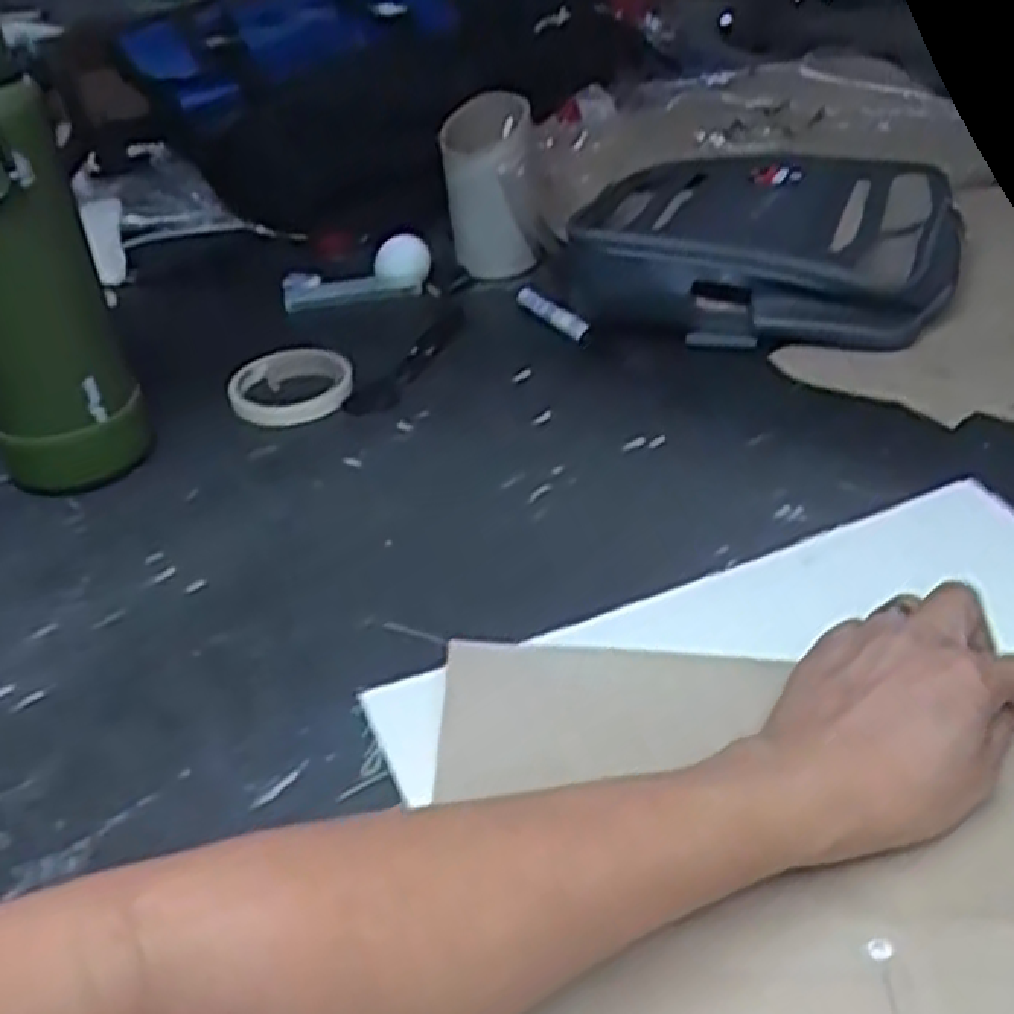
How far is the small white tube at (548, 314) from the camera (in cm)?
85.0
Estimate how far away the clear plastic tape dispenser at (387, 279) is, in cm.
87.4
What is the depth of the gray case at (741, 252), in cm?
84.8
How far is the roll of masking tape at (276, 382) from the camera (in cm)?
74.7
